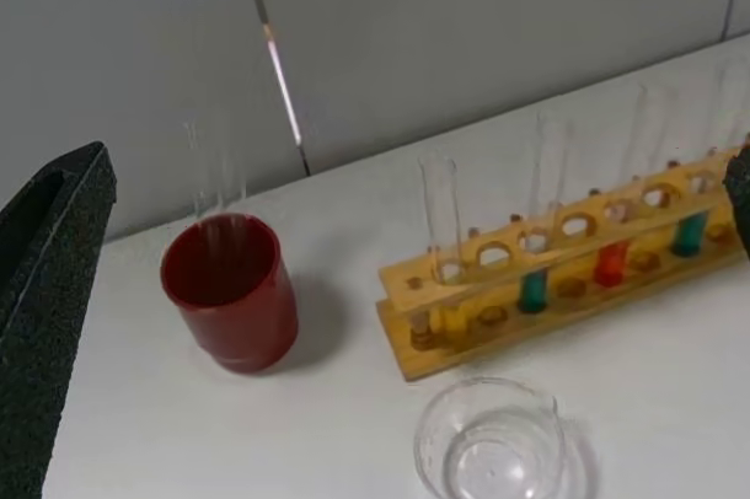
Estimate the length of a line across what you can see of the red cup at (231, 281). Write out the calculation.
Physical size ≈ 11.3 cm
Endpoints: (195, 225), (281, 358)
Size in the image = √((281 - 195)² + (358 - 225)²) = 158 px
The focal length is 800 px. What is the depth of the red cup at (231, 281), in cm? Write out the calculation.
Depth = focal length · physical size / size in the image = 800 · 11.3 / 158 = 57.2 cm
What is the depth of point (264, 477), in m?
0.522
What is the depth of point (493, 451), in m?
0.506
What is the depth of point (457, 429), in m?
0.518
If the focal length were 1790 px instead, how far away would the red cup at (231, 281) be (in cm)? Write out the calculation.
Depth = focal length · physical size / size in the image = 1790 · 11.3 / 158 = 128.0 cm
